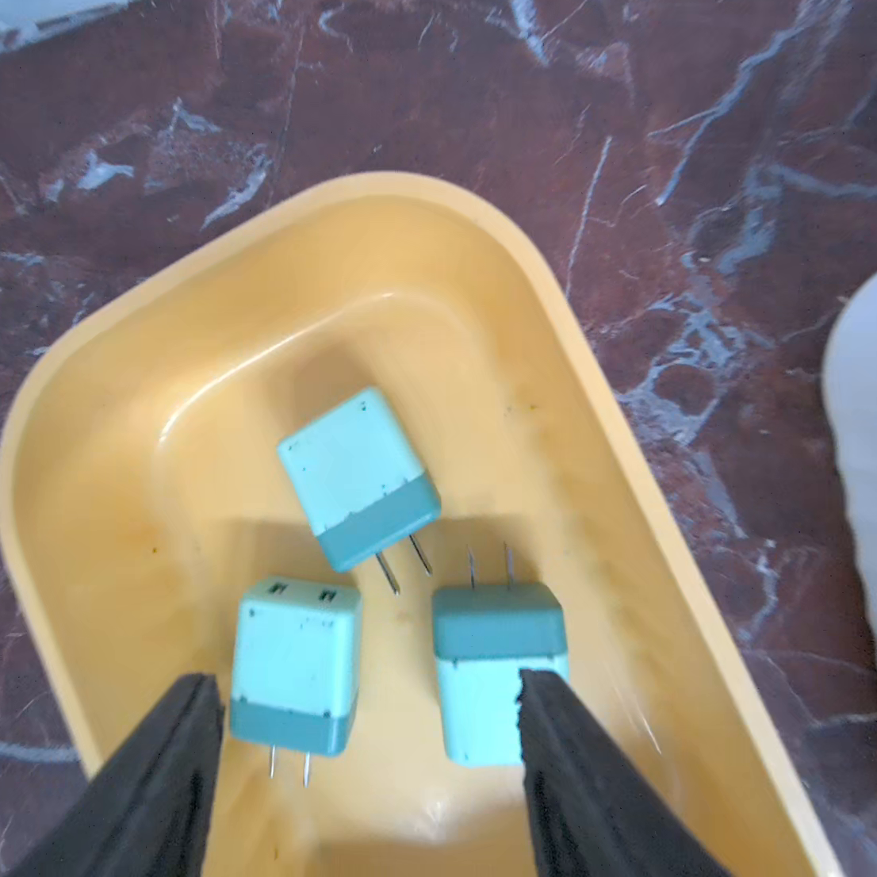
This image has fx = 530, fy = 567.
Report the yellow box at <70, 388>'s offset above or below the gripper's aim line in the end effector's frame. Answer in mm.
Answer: Move 20 mm up.
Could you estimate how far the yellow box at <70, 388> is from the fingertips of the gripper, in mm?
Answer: It's 118 mm.
